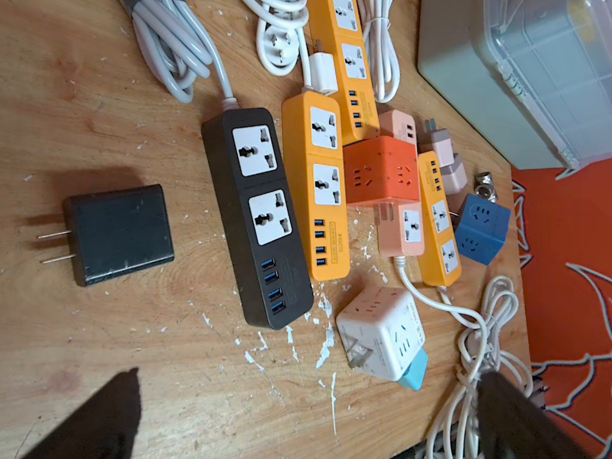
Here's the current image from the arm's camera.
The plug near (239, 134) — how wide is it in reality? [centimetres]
5.6 cm
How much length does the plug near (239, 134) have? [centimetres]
15.6 cm
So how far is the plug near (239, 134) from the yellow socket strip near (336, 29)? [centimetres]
16.4 cm
